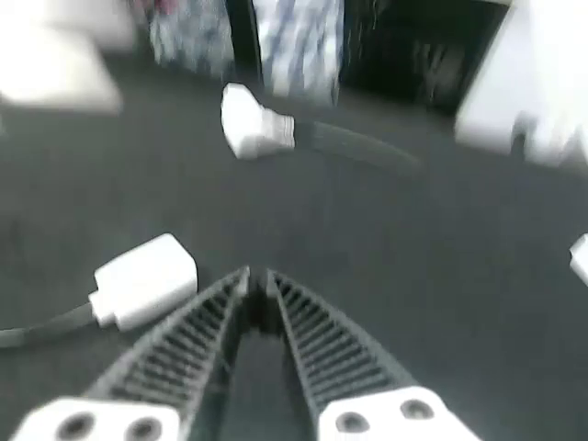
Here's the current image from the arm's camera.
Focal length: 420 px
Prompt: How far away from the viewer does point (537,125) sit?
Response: 1489 millimetres

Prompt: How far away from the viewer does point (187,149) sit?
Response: 346 millimetres

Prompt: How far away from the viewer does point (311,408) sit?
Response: 81 millimetres

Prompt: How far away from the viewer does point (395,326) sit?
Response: 245 millimetres

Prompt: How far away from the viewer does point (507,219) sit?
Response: 322 millimetres

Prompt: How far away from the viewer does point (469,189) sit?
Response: 343 millimetres

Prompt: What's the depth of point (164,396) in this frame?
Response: 82 millimetres

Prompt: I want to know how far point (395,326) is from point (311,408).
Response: 176 millimetres

